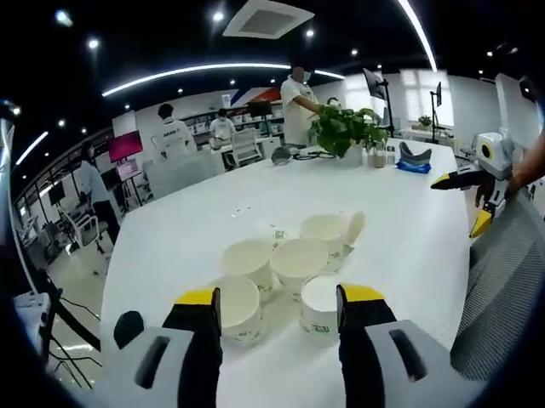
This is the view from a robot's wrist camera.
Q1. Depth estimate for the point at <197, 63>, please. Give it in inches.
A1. 105.1 in

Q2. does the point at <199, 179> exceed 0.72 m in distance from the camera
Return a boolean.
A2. true

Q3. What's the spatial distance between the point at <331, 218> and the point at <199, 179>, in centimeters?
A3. 100.4 cm

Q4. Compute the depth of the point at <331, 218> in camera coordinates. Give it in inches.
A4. 11.5 in

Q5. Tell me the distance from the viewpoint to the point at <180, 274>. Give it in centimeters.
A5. 33.8 cm

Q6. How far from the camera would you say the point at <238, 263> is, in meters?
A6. 0.235 m

